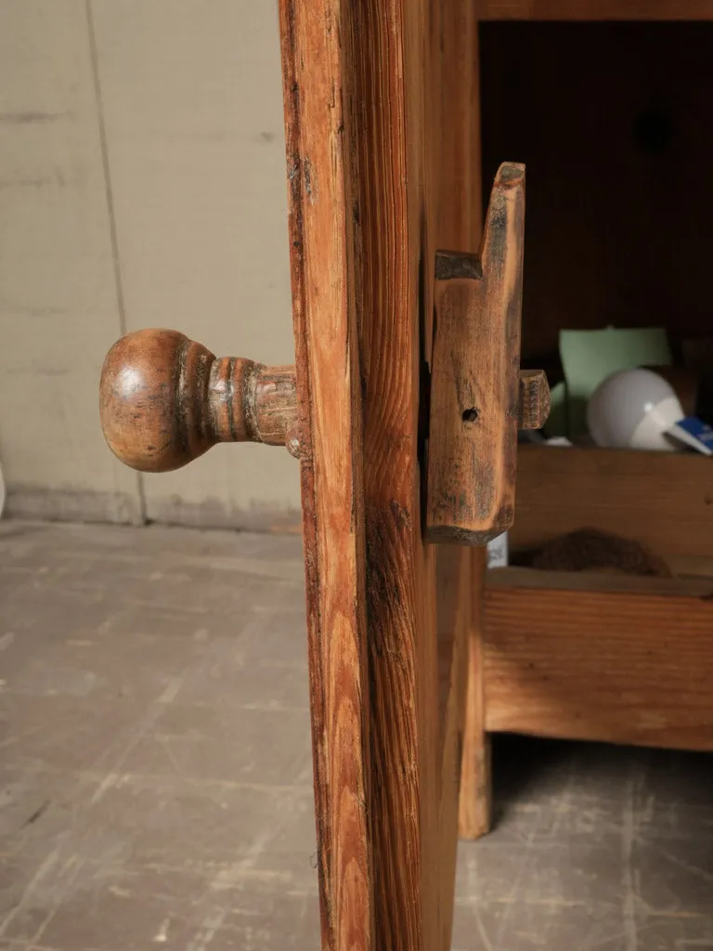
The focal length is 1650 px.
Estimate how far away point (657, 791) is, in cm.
98.0
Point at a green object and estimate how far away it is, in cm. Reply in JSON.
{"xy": [603, 362], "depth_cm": 105.0}
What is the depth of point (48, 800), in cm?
100.7
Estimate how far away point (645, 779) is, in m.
0.993
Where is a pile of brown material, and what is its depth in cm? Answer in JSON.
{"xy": [599, 555], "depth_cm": 90.1}
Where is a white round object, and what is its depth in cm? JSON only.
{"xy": [633, 410], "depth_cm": 95.9}
